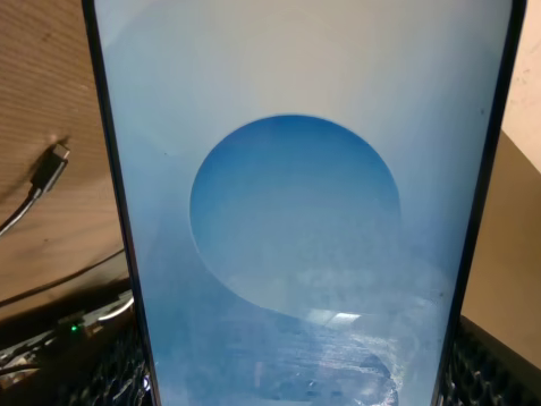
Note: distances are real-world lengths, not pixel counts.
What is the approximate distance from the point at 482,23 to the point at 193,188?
6.1cm

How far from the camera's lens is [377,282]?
0.079m

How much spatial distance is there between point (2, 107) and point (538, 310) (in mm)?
1013

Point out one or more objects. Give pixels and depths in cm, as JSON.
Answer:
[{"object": "circle", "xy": [296, 203], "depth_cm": 7.5}]

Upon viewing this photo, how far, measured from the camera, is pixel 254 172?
0.242 ft

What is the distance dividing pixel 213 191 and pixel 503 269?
94.8 centimetres

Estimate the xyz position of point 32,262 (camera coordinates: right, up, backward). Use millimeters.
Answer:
(-216, -54, -350)

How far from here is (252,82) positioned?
68 mm

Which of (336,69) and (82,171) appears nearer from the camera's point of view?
(336,69)

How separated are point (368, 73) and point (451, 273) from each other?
4.5 cm

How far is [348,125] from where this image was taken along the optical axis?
6.8 cm

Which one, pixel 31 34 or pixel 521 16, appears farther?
pixel 31 34

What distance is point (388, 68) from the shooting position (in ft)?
0.208

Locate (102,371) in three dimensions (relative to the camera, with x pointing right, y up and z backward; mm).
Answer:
(-33, -33, -74)

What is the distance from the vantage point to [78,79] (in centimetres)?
18.9

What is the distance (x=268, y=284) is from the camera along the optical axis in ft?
0.271

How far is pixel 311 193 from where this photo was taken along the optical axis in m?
0.074

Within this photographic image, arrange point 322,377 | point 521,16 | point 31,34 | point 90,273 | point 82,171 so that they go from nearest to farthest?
point 521,16 → point 322,377 → point 31,34 → point 82,171 → point 90,273
